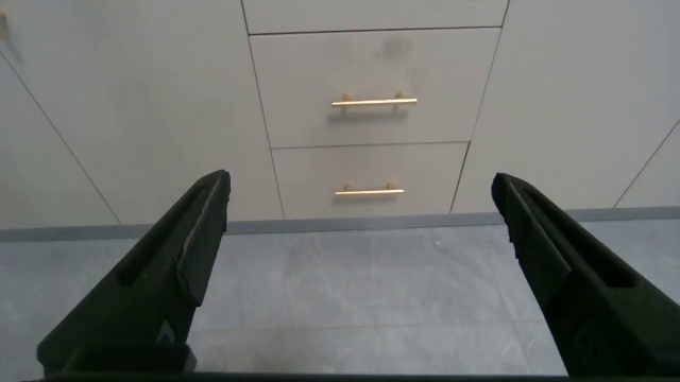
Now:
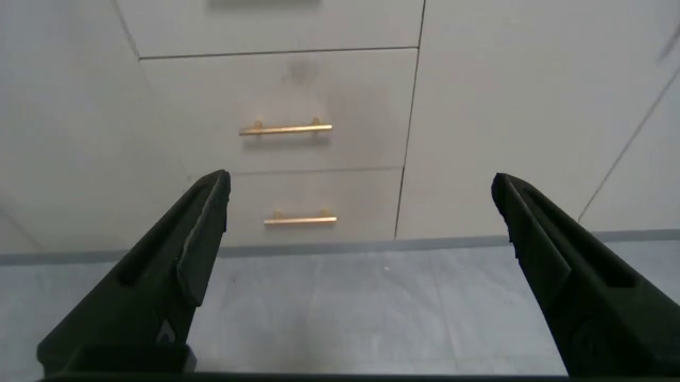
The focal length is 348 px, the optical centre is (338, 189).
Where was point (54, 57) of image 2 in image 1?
[175, 31]
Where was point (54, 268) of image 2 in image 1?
[121, 242]
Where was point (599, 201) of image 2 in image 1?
[640, 178]
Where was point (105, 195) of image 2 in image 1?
[187, 167]
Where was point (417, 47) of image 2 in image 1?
[500, 26]
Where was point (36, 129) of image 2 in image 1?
[140, 101]
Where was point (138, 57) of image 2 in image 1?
[248, 34]
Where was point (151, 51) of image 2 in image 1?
[264, 26]
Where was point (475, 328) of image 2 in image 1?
[527, 295]
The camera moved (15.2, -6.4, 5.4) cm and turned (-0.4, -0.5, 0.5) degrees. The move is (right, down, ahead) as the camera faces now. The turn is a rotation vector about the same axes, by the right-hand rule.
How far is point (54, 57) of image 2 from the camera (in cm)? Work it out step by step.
In image 1: (175, 31)
Lens distortion: small
Without the rotation = (175, 31) rotated by (0.4, 0.5, -0.5) degrees = (177, 30)
Disparity in x = 177 - 54 = 123 px
Pixels from centre = 177 - 338 = -161 px
Depth = (focal length * move right - pixels from centre * move ahead) / disparity = (348 * 15.2 - (-161) * 5.4) / 123 = (5289.6 - (-869.4)) / 123 = 6159 / 123 = 50.1 cm
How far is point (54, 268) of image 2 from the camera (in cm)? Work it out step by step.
In image 1: (121, 242)
Lens distortion: small
Without the rotation = (121, 242) rotated by (0.4, 0.5, -0.5) degrees = (126, 241)
Disparity in x = 126 - 54 = 72 px
Pixels from centre = 126 - 338 = -212 px
Depth = (focal length * move right - pixels from centre * move ahead) / disparity = (348 * 15.2 - (-212) * 5.4) / 72 = (5289.6 - (-1144.8)) / 72 = 6434.4 / 72 = 89.4 cm
